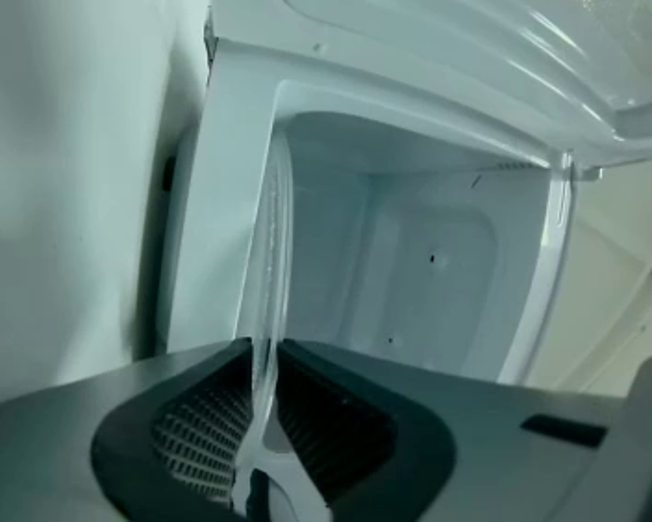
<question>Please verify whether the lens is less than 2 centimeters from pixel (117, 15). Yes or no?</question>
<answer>No.</answer>
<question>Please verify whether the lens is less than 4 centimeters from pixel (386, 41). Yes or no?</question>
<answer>No.</answer>
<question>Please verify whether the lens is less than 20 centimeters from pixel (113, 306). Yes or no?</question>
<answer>Yes.</answer>
